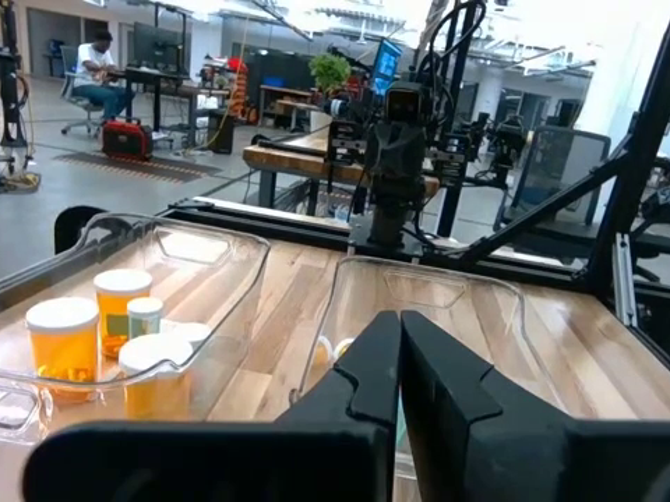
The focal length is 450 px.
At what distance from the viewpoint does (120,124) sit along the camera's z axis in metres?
4.603

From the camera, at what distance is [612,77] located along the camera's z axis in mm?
3753

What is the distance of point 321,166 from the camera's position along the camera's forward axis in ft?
5.596

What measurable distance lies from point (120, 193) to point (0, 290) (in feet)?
11.455

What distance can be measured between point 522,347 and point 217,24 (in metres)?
5.014

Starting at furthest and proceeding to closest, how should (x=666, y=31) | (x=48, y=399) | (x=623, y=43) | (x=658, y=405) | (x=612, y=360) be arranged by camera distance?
1. (x=623, y=43)
2. (x=666, y=31)
3. (x=612, y=360)
4. (x=658, y=405)
5. (x=48, y=399)

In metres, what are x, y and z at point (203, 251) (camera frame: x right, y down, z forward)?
(-0.189, 0.001, 0.667)

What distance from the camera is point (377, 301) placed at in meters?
0.585

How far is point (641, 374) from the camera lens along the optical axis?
500 mm

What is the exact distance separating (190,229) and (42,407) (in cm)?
42.8

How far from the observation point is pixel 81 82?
189.31 inches

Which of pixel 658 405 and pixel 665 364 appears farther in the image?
pixel 665 364

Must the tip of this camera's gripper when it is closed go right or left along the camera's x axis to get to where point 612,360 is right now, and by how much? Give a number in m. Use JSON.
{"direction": "right", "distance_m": 0.320}

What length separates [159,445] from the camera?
0.114 feet

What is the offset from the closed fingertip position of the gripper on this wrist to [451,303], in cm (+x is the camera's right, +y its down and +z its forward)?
(14.4, 5.2, 50.4)

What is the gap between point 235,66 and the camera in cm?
474.1

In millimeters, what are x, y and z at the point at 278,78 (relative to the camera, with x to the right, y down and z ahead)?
(-580, -1793, 4751)

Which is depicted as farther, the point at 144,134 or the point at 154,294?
the point at 144,134

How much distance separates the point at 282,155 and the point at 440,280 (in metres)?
1.190

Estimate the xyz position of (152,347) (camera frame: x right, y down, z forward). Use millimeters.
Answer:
(-139, 74, 354)

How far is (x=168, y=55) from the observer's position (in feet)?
15.628

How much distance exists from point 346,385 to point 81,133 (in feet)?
19.878

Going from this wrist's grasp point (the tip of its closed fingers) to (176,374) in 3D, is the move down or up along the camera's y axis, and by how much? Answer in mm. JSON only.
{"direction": "down", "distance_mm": 69}

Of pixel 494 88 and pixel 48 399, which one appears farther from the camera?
pixel 494 88

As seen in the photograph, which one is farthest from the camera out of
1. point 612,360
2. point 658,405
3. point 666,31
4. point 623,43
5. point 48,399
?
point 623,43

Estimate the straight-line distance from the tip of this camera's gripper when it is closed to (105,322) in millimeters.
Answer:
358
